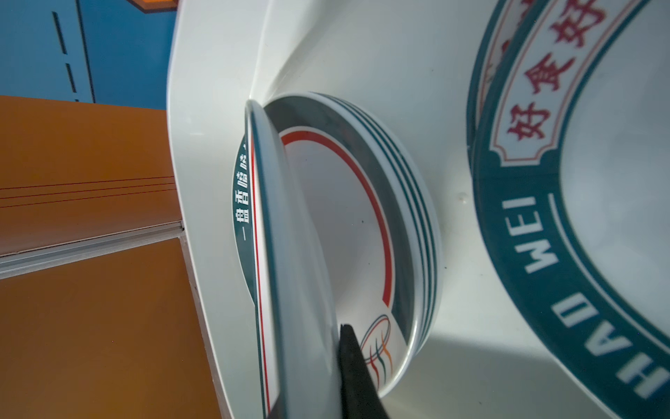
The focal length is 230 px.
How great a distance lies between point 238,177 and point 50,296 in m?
0.727

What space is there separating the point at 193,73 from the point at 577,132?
243 millimetres

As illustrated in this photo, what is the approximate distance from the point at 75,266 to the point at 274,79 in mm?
772

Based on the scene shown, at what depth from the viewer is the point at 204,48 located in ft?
0.584

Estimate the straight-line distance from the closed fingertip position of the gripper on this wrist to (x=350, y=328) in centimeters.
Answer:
1.3

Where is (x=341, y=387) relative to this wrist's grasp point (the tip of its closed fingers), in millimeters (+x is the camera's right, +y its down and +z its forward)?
(5, 0, -26)

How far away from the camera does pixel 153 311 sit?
67.3 centimetres

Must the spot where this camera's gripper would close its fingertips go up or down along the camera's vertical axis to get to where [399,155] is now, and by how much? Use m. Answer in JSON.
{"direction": "up", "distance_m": 0.073}

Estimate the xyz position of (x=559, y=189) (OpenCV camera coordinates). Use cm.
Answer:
(9.0, -0.5, 9.1)

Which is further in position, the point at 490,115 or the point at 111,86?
the point at 111,86

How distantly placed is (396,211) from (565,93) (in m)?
0.073

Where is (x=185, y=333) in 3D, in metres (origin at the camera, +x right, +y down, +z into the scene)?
(-0.420, 0.363, 0.698)

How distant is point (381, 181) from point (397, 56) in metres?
0.078

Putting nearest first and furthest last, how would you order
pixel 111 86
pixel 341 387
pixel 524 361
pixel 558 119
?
pixel 341 387 < pixel 558 119 < pixel 524 361 < pixel 111 86

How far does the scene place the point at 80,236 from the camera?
1.898 ft

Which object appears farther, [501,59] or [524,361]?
[524,361]

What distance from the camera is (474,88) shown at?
104 millimetres

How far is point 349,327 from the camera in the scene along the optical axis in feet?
0.293

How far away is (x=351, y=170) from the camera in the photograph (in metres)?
0.128

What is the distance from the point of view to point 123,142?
29.2cm

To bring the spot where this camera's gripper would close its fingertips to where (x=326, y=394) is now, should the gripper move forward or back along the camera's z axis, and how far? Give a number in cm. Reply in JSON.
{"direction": "back", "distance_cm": 2.9}

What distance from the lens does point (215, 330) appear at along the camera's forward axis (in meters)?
0.237

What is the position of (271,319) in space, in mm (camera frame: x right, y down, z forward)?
(-20, 39, 84)

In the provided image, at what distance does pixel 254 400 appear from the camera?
225mm

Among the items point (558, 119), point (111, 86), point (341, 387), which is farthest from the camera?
point (111, 86)

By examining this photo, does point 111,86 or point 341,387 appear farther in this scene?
point 111,86

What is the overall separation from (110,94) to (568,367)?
350 mm
